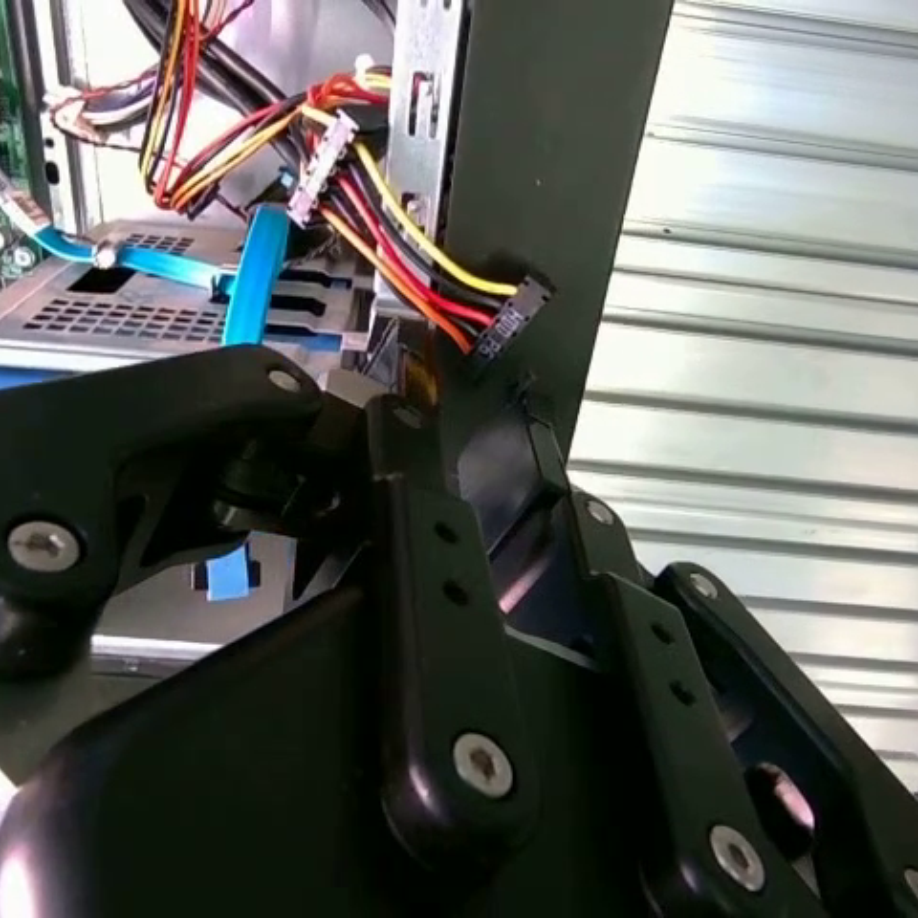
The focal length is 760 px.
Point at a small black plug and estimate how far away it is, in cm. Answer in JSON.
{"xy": [502, 314], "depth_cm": 14.8}
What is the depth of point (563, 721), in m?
0.083
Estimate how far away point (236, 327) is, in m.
0.159
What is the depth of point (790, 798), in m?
0.096
